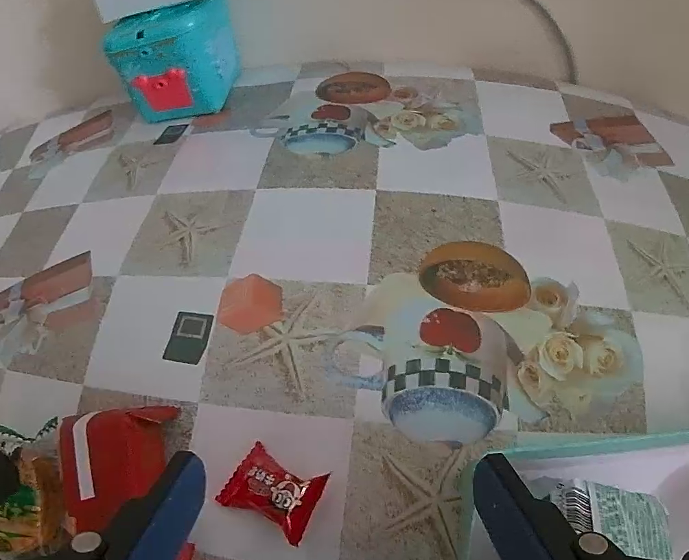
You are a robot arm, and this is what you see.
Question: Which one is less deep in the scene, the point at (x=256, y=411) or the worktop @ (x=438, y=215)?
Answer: the point at (x=256, y=411)

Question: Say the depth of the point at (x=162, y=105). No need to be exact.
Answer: It's 27 cm away.

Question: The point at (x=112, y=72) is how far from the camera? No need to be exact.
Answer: That's 32 cm.

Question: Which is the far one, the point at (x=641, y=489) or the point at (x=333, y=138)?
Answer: The point at (x=333, y=138) lies farther out.

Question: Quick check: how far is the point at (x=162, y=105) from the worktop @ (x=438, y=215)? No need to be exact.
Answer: ~22 cm

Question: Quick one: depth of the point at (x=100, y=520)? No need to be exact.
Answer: Roughly 12 cm.

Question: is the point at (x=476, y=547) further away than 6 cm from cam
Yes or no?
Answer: yes

